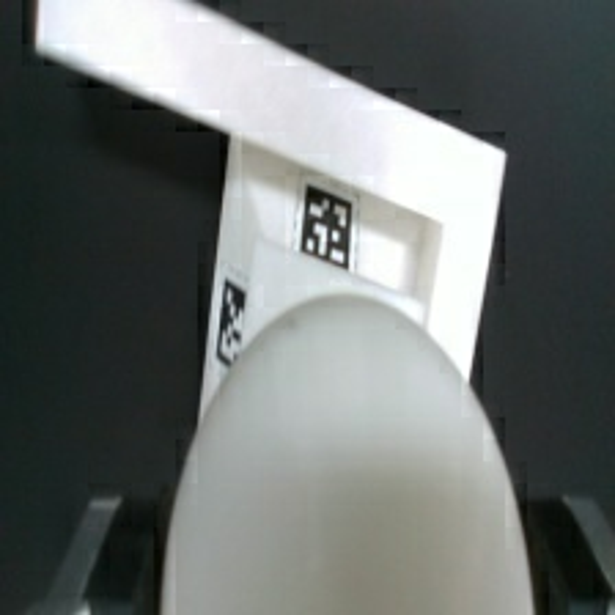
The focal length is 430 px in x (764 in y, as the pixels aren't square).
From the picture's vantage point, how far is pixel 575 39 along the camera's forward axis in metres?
0.195

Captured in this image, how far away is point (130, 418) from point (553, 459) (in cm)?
20.5

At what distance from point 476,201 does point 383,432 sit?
0.121 m

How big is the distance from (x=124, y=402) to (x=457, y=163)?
0.154 m

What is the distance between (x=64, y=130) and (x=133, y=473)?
0.293 ft

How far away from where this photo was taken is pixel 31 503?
19.8 cm

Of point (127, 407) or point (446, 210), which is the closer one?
point (446, 210)

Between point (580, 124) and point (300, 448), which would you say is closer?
point (300, 448)

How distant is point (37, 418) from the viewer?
19.4 cm

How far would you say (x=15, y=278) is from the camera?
18.7 cm

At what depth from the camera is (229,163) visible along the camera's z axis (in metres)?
0.181

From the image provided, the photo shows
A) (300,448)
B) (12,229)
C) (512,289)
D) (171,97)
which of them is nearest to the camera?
(300,448)

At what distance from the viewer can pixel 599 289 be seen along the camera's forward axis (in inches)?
8.26

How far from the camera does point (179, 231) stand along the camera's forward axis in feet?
0.624

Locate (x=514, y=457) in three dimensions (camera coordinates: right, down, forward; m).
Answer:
(0.101, 0.043, 0.216)

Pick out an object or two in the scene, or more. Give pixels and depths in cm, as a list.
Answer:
- bulb (344,454): 6.7 cm

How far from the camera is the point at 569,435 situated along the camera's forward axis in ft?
0.713

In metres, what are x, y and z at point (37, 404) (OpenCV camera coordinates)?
(-0.122, 0.026, 0.193)
